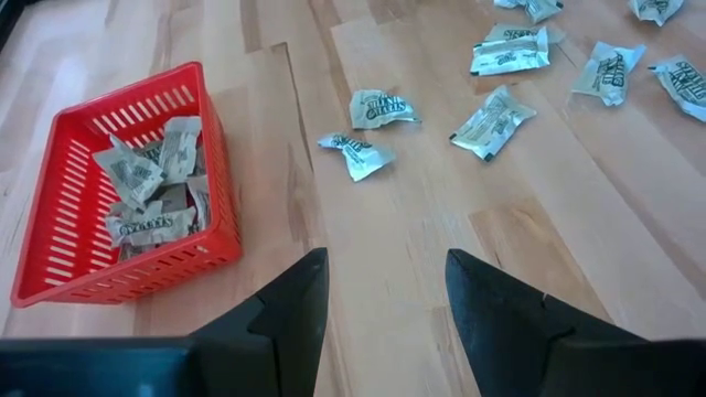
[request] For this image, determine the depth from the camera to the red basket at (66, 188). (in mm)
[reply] 233 millimetres
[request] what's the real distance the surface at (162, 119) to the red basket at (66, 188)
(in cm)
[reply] 8.1 centimetres
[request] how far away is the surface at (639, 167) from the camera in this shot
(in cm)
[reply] 21.3 centimetres
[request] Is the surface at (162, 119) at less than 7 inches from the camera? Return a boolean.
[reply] False
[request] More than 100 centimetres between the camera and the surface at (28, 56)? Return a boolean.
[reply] False
